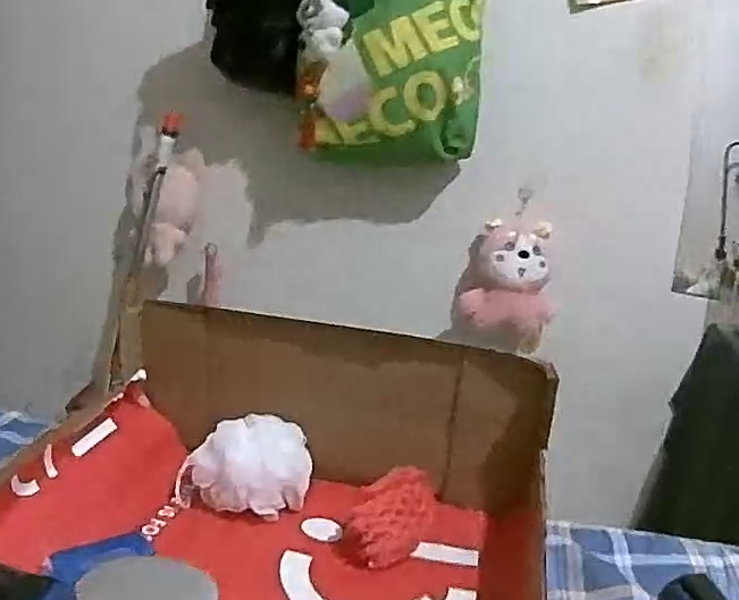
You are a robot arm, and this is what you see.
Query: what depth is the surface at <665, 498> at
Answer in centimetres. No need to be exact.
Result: 135
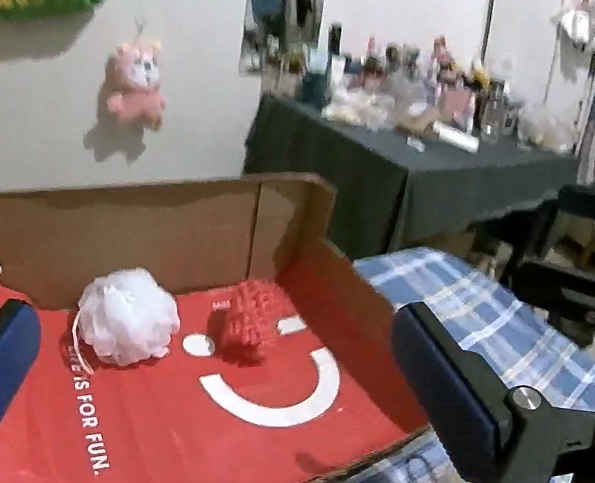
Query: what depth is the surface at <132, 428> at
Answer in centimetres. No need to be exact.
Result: 30
